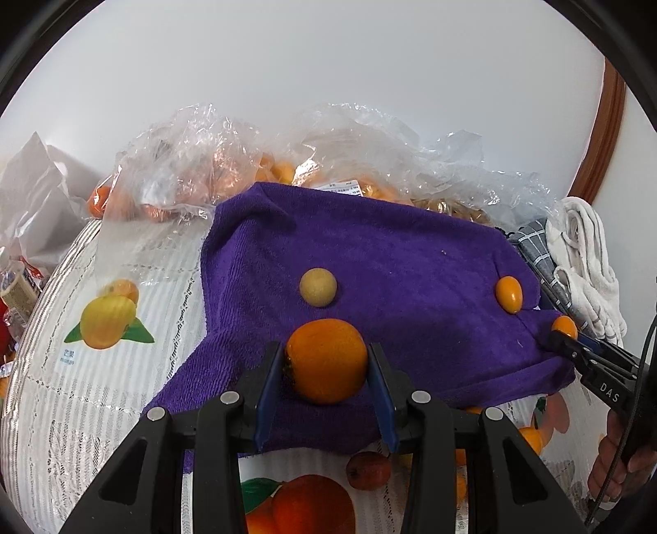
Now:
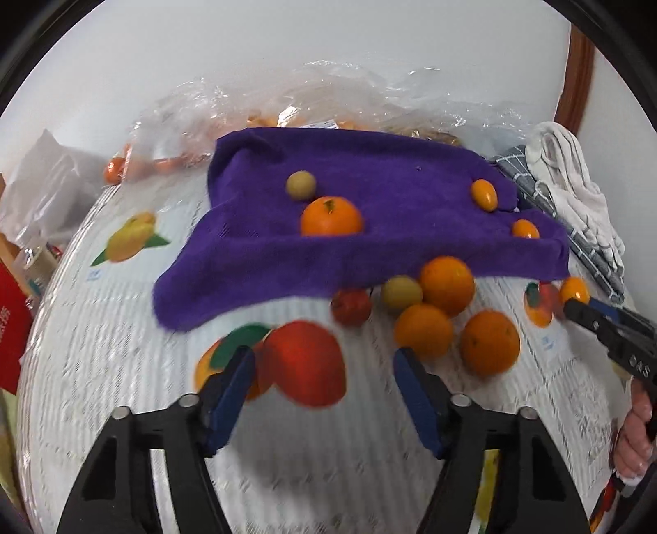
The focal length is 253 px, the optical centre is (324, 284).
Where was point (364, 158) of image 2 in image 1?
[386, 237]
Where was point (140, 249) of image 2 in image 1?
[119, 339]
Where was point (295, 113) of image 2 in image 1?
[315, 170]
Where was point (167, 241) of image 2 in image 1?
[150, 338]
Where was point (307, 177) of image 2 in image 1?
[326, 280]
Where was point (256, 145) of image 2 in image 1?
[265, 214]
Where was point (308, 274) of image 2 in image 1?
[325, 440]
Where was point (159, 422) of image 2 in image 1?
on the gripper
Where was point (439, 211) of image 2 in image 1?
[464, 321]
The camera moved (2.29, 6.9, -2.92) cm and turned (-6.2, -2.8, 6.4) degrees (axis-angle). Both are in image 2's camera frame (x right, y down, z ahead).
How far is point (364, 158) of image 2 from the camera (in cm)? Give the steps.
Match in image 1: (386, 237)
Lens distortion: too large to triangulate
Estimated depth: about 28.3 cm
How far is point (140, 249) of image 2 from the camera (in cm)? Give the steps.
Match in image 1: (119, 339)
Lens distortion: too large to triangulate
Estimated depth: about 17.1 cm
